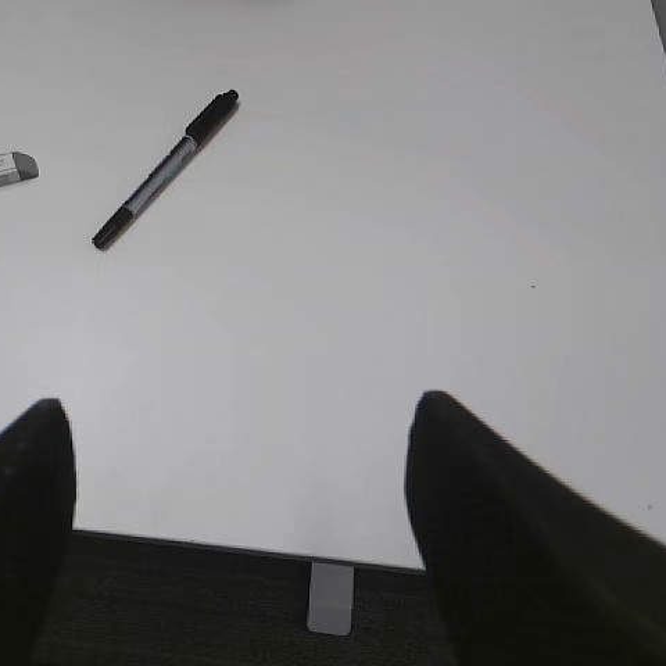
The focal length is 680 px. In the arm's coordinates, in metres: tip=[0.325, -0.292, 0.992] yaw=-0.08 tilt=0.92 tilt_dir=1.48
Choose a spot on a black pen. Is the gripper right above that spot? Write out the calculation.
Black pen: pixel (201, 128)
Spot straight below the gripper: (233, 588)
Error right in the picture ≈ -0.019 m
Error up in the picture ≈ 0.257 m
Picture right, in the arm's axes = (cos(yaw), sin(yaw)) = (cos(-0.08), sin(-0.08)) = (0.997, -0.080)
Picture up, in the arm's axes = (-sin(yaw), cos(yaw)) = (0.080, 0.997)
Move = error right × picture right + error up × picture up = -0.019 × (0.997, -0.080) + 0.257 × (0.080, 0.997) = (0.002, 0.258) m
New position = tip + move = (0.325, -0.292) + (0.002, 0.258) = (0.327, -0.034) m
Distance to move = √(0.002² + 0.258²) = 0.258 m
Lined up (within 0.02 m)? 0.258 ≥ 0.02, so no
